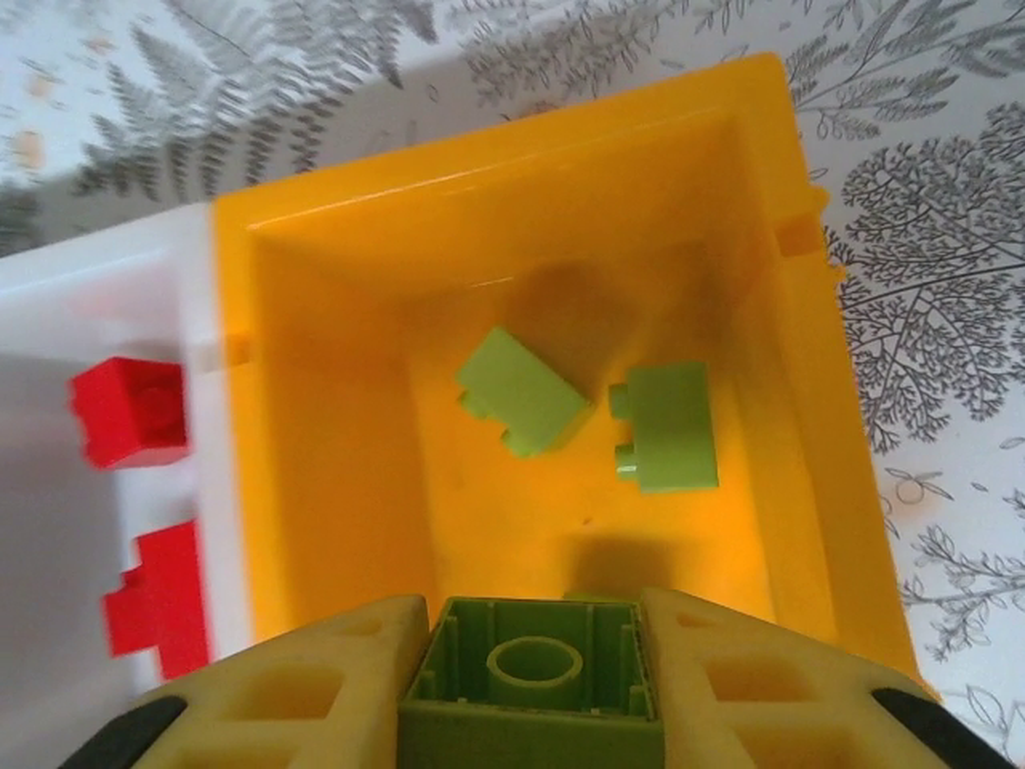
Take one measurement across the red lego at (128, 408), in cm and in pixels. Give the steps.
Actual size ≈ 3.4 cm
Edges: (124, 358), (133, 465)
Size in pixels = √((133 - 124)² + (465 - 358)²) = 107 px
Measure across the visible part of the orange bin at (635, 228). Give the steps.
Actual size ≈ 11.8 cm
Edges: (240, 479), (849, 362)
Size in pixels = √((849 - 240)² + (479 - 362)²) = 620 px
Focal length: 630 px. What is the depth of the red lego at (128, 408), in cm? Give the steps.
Depth = focal length · actual size / size in pixels = 630 · 3.4 / 107 = 20.0 cm
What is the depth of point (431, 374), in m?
0.199
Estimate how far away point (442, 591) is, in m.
0.195
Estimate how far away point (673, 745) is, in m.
0.064
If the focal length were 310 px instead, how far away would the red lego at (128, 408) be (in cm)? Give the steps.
Depth = focal length · actual size / size in pixels = 310 · 3.4 / 107 = 9.9 cm
